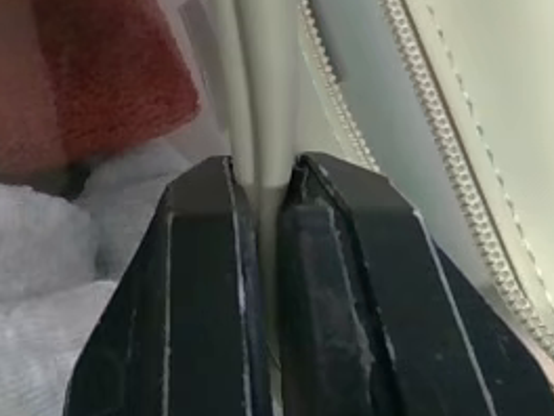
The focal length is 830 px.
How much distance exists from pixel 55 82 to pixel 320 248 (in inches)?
4.13

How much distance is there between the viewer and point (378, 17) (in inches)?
4.83

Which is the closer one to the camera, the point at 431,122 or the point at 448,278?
the point at 448,278

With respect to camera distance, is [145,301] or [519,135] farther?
[519,135]

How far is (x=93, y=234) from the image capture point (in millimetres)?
146

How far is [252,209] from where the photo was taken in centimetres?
8.4

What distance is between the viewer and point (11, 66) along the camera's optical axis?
150mm

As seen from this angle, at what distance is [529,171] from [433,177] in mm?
13

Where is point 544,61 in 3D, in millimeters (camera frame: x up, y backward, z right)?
(21, -123, 38)

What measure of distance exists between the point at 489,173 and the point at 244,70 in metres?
0.05

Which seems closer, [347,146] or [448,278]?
[448,278]

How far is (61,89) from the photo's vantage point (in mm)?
167

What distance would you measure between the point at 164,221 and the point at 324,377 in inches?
0.80

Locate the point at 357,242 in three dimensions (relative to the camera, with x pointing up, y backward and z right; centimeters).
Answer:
(-0.3, -7.6, 0.7)

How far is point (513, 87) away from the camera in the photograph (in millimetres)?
124

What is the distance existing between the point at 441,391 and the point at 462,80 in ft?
0.22

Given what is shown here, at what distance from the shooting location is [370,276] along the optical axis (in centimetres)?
7.2

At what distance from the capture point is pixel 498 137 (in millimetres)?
124

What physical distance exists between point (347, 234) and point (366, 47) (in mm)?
52

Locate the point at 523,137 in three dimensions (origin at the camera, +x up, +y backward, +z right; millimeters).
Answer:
(10, -124, 35)

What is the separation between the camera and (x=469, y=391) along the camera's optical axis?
66 mm
